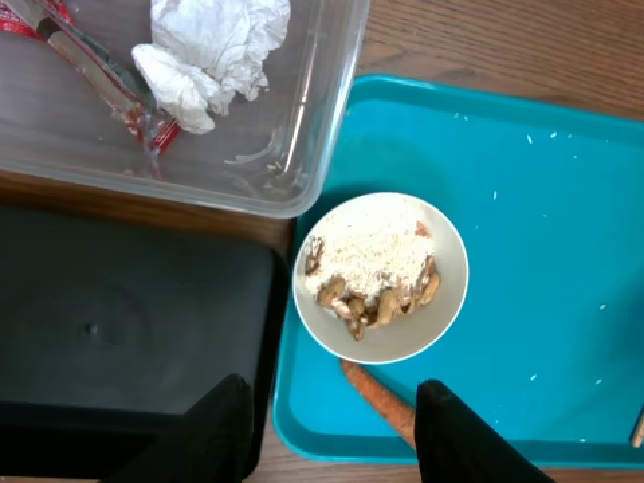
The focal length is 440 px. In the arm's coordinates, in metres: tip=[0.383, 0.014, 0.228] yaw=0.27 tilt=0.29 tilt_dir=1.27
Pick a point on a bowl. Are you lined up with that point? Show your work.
Bowl: at (397, 341)
Spot straight below the gripper: (284, 223)
Gap right in the picture ≈ 0.078 m
Gap up in the picture ≈ -0.082 m
Picture right, in the arm's axes = (cos(yaw), sin(yaw)) = (cos(0.27), sin(0.27)) = (0.964, 0.267)
Picture up, in the arm's axes = (-sin(yaw), cos(yaw)) = (-0.267, 0.964)
Move = gap right × picture right + gap up × picture up = 0.078 × (0.964, 0.267) + (-0.082) × (-0.267, 0.964) = (0.097, -0.058) m
New position = tip + move = (0.383, 0.014) + (0.097, -0.058) = (0.480, -0.044) m
Length of the move = √(0.097² + (-0.058)²) = 0.113 m
Lined up (within 0.02 m)? 0.113 ≥ 0.02, so no
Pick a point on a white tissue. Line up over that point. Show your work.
White tissue: at (216, 35)
Spot straight below the gripper: (284, 223)
Gap right in the picture ≈ -0.039 m
Gap up in the picture ≈ 0.118 m
Picture right, in the arm's axes = (cos(yaw), sin(yaw)) = (cos(0.27), sin(0.27)) = (0.964, 0.267)
Picture up, in the arm's axes = (-sin(yaw), cos(yaw)) = (-0.267, 0.964)
Move = gap right × picture right + gap up × picture up = -0.039 × (0.964, 0.267) + 0.118 × (-0.267, 0.964) = (-0.069, 0.103) m
New position = tip + move = (0.383, 0.014) + (-0.069, 0.103) = (0.314, 0.117) m
Length of the move = √((-0.069)² + 0.103²) = 0.124 m
Lined up to begin with (within 0.02 m)? 0.124 ≥ 0.02, so no
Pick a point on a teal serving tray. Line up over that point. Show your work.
Teal serving tray: at (582, 196)
Spot straight below the gripper: (284, 223)
Gap right in the picture ≈ 0.239 m
Gap up in the picture ≈ 0.018 m
Picture right, in the arm's axes = (cos(yaw), sin(yaw)) = (cos(0.27), sin(0.27)) = (0.964, 0.267)
Picture up, in the arm's axes = (-sin(yaw), cos(yaw)) = (-0.267, 0.964)
Move = gap right × picture right + gap up × picture up = 0.239 × (0.964, 0.267) + 0.018 × (-0.267, 0.964) = (0.226, 0.081) m
New position = tip + move = (0.383, 0.014) + (0.226, 0.081) = (0.609, 0.095) m
Length of the move = √(0.226² + 0.081²) = 0.240 m
Lined up to begin with (within 0.02 m)? 0.240 ≥ 0.02, so no
